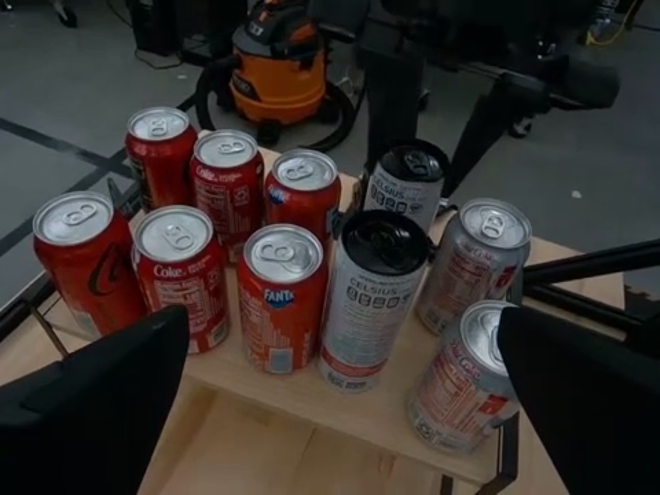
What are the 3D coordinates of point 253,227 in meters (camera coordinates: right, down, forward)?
(-0.071, -0.018, 0.412)

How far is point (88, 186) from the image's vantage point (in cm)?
189.9

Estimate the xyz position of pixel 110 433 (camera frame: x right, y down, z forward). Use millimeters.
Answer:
(-36, 30, 70)

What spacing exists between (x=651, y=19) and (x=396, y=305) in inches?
187.96

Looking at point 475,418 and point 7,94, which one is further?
point 7,94

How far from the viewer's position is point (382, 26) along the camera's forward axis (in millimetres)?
261

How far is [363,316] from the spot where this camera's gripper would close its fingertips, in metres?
0.180

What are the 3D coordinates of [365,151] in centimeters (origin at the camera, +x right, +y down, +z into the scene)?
(17.2, -47.7, 224.5)

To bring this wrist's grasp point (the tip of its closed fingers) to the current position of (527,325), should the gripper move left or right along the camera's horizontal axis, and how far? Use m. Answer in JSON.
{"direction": "right", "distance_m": 0.038}

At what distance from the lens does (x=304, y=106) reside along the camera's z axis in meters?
2.203

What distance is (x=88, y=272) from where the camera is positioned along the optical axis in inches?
12.22

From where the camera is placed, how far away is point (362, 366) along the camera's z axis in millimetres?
334

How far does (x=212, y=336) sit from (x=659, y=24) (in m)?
4.751

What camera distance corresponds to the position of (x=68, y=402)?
6.0 cm

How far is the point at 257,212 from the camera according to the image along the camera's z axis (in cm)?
40.4

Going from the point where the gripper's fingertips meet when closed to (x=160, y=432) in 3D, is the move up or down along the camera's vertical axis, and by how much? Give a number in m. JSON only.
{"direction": "down", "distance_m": 0.018}

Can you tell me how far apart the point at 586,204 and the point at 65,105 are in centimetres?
265.9

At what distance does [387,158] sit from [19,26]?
355.3 centimetres

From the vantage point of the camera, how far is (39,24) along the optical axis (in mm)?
2883

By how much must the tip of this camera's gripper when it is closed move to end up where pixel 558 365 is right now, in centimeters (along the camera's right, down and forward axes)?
(4.0, 0.3, -2.2)

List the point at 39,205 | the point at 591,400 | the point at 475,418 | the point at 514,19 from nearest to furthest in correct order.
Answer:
the point at 591,400 < the point at 514,19 < the point at 475,418 < the point at 39,205

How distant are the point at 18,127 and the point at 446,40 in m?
2.501

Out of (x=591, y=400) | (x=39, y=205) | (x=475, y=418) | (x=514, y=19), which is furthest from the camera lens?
(x=39, y=205)

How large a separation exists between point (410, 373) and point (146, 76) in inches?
106.28

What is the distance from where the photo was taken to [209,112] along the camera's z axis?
230.7cm

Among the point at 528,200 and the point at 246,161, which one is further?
the point at 528,200

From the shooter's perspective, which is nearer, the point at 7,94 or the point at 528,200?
the point at 528,200
